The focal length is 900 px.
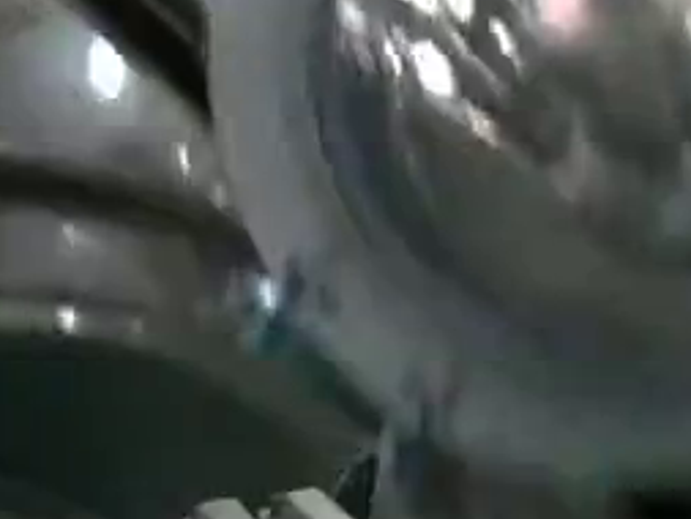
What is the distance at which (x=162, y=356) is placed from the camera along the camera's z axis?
1.808 ft

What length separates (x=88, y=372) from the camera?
535 millimetres

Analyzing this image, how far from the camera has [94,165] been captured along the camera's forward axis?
0.596 metres

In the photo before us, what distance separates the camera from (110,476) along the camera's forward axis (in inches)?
21.39

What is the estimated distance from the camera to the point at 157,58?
0.741 meters

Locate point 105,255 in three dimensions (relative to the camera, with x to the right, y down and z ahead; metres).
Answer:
(-0.134, -0.002, 0.553)

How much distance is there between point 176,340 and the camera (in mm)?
553

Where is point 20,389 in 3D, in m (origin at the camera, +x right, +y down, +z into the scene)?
(-0.168, 0.069, 0.518)

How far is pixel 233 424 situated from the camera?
22.09 inches

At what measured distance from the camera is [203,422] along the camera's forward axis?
0.557 m
